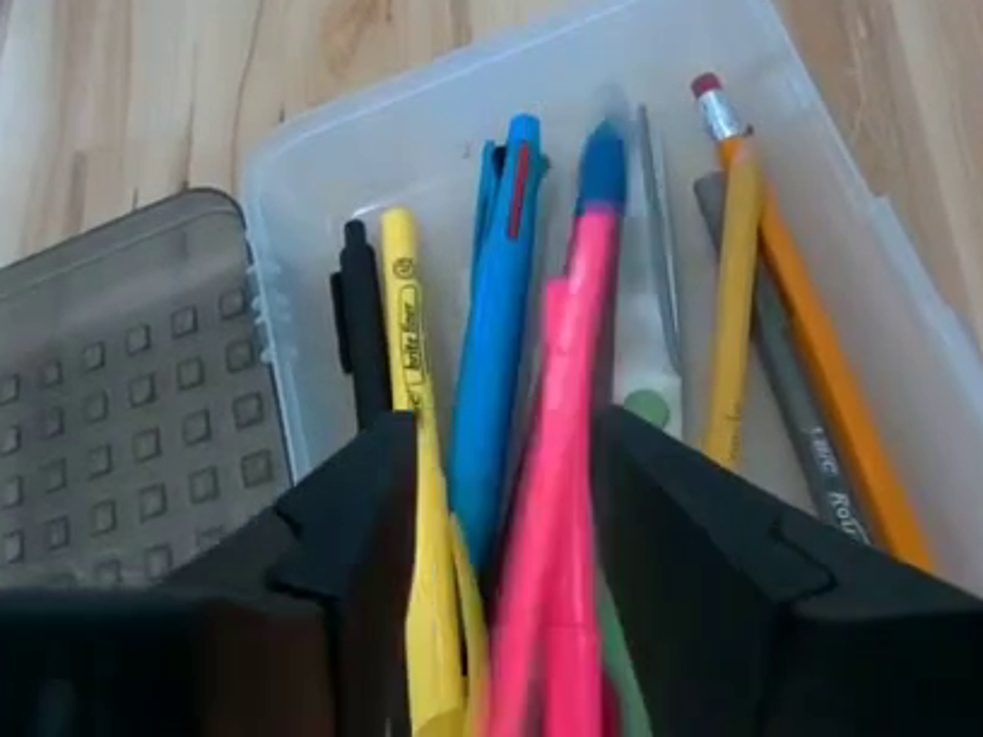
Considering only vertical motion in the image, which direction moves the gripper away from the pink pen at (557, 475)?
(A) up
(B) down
(A) up

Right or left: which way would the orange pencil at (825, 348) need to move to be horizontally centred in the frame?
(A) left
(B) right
(A) left

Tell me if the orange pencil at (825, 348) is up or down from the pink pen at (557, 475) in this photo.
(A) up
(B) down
(A) up

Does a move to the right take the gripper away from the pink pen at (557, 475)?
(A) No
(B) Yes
(A) No

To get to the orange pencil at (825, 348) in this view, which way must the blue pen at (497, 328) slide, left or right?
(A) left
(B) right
(B) right

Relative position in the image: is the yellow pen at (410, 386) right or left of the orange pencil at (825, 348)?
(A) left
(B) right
(A) left

